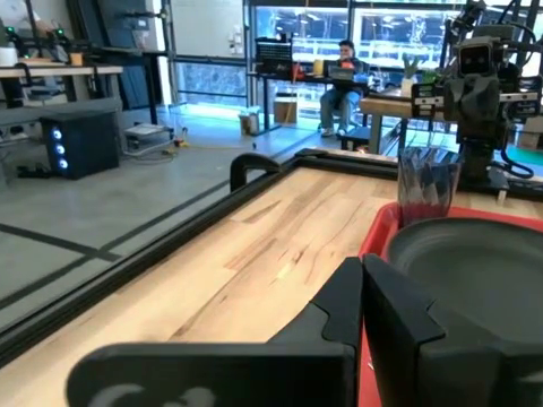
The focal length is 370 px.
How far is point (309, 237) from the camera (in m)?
0.51
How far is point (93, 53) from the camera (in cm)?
340.0
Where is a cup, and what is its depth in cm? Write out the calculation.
Location: (429, 165)
Edge pixels: (398, 187), (456, 187)
Span in the image = 456 - 398 = 58 px
Physical span ≈ 7.7 cm
Distance = focal length × physical span / span in the image = 370 × 7.7 / 58 = 49.1 cm
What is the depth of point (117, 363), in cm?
3.5
